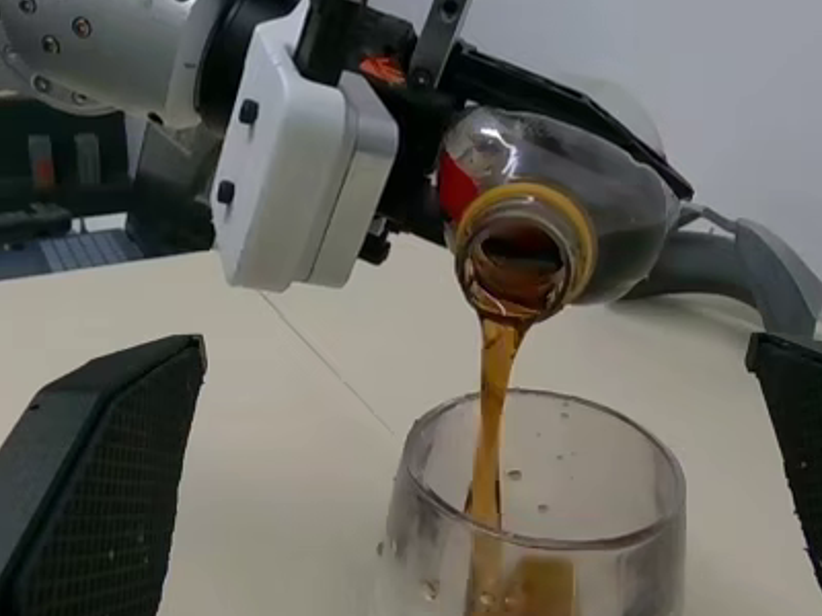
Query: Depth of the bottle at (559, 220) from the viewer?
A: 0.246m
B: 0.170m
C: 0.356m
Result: B
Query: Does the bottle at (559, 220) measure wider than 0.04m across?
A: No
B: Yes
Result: B
